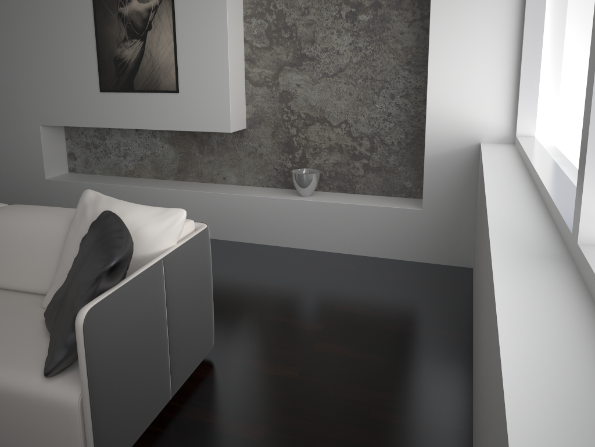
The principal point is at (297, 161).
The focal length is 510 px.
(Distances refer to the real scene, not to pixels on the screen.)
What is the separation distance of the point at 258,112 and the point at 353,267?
1.45m

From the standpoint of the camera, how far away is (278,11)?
12.8 feet

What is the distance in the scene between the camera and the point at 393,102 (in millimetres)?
3760

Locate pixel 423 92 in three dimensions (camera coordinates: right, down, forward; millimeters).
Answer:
(904, -501, 3678)

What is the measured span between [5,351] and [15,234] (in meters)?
0.69

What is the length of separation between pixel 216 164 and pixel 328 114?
1075mm

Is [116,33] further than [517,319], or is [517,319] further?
[116,33]

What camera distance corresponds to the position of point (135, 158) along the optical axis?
458cm

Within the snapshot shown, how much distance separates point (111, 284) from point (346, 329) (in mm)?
1429

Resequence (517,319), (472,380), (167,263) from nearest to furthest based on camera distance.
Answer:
(517,319)
(167,263)
(472,380)

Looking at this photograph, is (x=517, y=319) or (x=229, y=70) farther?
(x=229, y=70)

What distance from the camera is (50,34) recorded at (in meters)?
4.29

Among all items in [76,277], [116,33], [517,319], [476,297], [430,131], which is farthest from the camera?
[116,33]

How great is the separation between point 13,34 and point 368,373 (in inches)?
159

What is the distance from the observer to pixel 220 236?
411 cm

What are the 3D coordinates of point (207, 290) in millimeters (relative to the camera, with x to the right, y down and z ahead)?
(-413, 592, 2355)

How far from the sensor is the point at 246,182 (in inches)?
168

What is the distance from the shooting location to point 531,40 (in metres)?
3.09

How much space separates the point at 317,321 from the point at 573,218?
1718mm

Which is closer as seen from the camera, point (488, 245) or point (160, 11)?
point (488, 245)

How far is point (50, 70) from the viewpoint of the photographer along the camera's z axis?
4.35 m

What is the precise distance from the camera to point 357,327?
274 cm

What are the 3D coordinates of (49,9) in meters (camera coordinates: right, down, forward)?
(-2.06, -1.26, 4.25)
